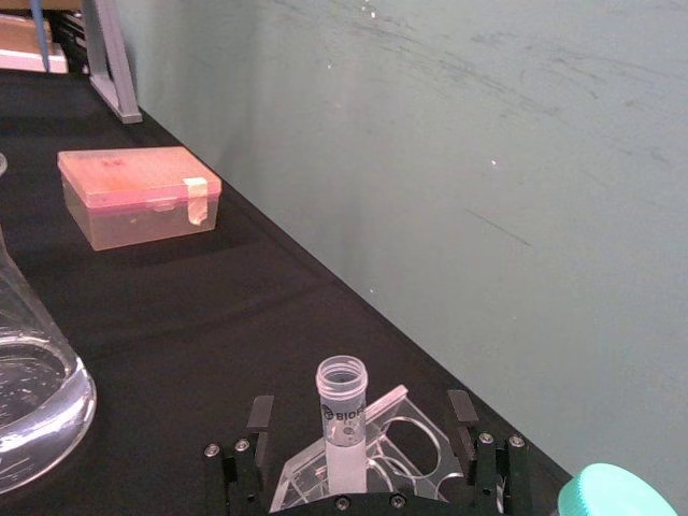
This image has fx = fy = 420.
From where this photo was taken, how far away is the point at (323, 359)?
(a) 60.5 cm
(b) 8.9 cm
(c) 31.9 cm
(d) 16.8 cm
(c)

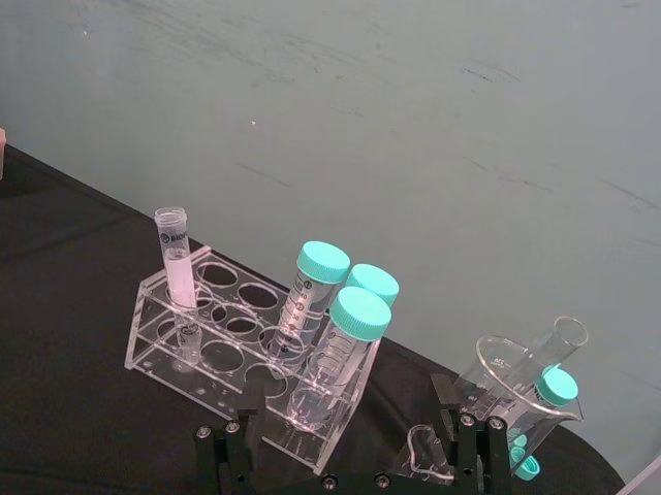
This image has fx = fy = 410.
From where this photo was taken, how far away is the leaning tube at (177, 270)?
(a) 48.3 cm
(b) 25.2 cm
(b)

